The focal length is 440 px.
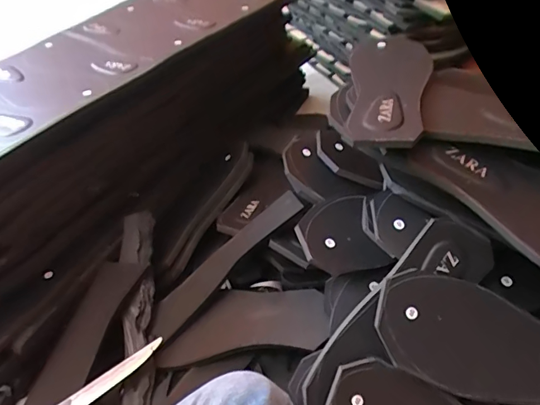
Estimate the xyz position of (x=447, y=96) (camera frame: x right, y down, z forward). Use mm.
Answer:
(198, -119, 490)

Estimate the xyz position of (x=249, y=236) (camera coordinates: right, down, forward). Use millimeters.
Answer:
(-27, 44, 572)

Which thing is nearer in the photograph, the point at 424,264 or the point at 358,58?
the point at 424,264

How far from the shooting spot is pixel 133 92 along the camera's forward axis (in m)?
0.59

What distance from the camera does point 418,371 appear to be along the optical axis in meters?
0.41

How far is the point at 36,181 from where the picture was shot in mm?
513

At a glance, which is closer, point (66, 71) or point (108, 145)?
point (108, 145)

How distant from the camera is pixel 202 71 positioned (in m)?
0.71

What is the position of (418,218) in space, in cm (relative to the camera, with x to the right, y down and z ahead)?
(15.6, 1.7, 46.3)

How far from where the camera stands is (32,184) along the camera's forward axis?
0.51m

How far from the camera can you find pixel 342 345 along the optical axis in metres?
0.43

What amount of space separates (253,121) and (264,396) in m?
0.62

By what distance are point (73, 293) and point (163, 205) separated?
0.19m

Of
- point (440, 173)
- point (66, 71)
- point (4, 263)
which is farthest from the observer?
point (66, 71)

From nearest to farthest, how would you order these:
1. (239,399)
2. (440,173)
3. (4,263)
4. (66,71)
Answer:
(239,399), (440,173), (4,263), (66,71)

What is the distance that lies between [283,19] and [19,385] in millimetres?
748

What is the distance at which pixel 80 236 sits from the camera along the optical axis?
594 mm

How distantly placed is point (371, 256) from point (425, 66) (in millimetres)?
240

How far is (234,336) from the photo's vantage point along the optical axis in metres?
0.54

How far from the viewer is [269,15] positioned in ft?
2.59

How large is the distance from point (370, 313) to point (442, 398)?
0.10 meters

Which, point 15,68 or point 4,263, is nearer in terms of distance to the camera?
point 4,263

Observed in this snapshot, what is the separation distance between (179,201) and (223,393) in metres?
0.37
